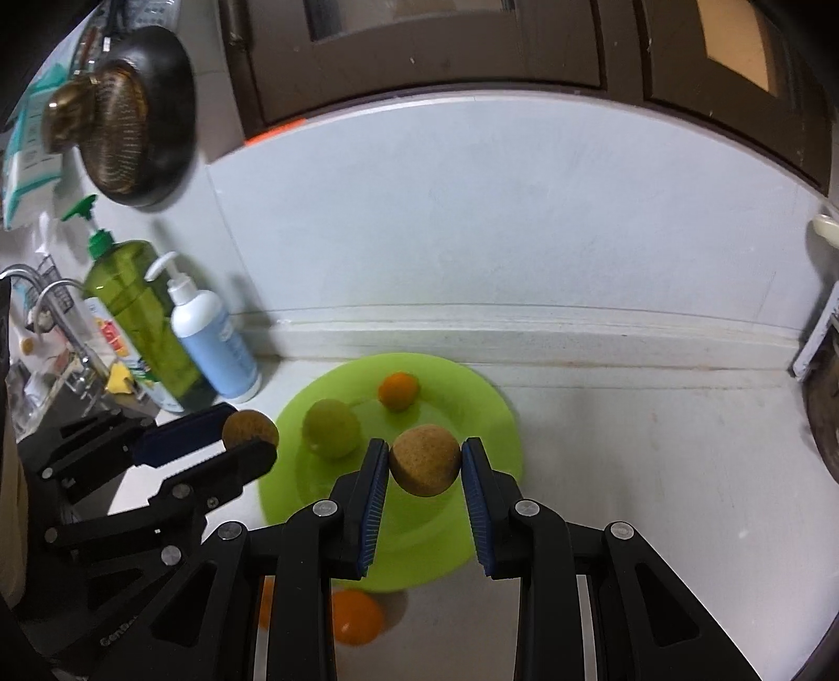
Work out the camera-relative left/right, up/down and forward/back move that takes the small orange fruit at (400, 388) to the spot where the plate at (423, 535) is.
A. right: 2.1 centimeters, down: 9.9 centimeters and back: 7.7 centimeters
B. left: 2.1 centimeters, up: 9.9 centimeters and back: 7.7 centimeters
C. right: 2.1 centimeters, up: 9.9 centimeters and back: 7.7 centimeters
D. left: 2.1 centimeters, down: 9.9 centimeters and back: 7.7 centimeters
A
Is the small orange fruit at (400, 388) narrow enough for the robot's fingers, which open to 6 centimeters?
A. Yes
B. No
A
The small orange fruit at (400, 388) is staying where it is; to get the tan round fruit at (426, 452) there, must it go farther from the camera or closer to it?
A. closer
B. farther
B
